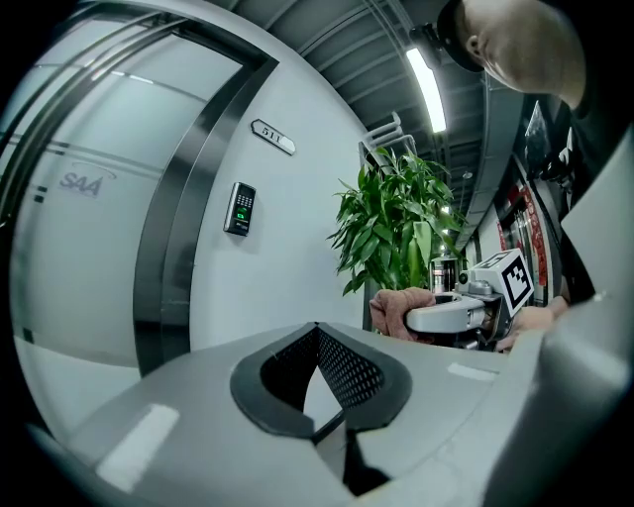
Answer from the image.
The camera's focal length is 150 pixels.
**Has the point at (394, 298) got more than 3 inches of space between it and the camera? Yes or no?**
Yes

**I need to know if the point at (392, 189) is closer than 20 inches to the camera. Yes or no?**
No

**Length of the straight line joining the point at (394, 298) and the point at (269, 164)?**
Approx. 28.0 inches

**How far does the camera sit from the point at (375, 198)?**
Approx. 23.6 inches

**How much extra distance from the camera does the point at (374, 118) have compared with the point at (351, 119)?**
Approx. 9.7 inches

